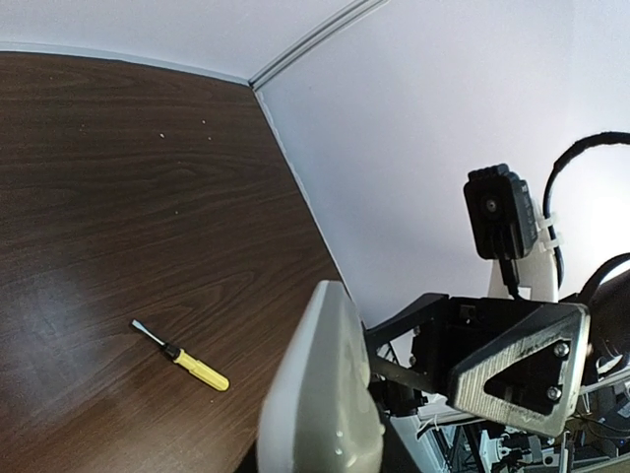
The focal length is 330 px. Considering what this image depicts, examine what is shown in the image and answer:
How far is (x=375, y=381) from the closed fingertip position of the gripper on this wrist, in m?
0.569

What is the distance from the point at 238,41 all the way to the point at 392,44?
1.104 feet

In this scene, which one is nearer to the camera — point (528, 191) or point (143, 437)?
point (528, 191)

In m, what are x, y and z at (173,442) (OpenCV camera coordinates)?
(-0.172, 0.225, 0.308)

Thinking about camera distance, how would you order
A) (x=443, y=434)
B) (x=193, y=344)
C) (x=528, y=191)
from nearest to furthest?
(x=528, y=191) → (x=193, y=344) → (x=443, y=434)

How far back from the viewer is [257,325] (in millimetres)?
493

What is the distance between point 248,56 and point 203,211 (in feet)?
1.390

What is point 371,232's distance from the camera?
758 millimetres

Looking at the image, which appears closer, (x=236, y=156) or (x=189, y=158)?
(x=189, y=158)

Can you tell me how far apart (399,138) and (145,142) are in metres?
0.506

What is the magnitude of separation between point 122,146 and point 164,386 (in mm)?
327

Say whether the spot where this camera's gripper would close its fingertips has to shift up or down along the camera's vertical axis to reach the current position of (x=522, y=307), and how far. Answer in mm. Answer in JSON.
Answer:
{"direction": "up", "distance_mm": 20}

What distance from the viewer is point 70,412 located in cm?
23.2

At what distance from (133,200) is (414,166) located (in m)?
0.549

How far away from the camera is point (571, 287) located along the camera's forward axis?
578 millimetres

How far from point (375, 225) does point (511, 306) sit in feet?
1.949

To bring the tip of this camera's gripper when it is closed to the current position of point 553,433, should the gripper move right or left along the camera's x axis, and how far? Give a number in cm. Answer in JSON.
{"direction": "right", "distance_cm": 10.6}

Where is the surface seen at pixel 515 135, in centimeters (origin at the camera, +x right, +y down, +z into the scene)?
(39.1, -22.6, 57.6)

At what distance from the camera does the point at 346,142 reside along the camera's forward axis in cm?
73.9

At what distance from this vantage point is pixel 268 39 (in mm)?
642

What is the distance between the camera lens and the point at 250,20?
0.550 meters

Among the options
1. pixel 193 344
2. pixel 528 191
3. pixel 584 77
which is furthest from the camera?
pixel 584 77

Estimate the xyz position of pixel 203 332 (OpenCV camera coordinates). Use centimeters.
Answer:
(-15.9, 11.4, 40.9)

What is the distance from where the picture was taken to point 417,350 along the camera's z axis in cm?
19.5

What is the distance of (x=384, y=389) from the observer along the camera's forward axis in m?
0.570

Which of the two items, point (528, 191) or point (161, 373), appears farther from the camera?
point (161, 373)

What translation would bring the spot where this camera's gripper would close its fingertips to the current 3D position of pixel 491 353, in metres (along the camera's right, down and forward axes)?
(0.063, -0.012, 0.018)
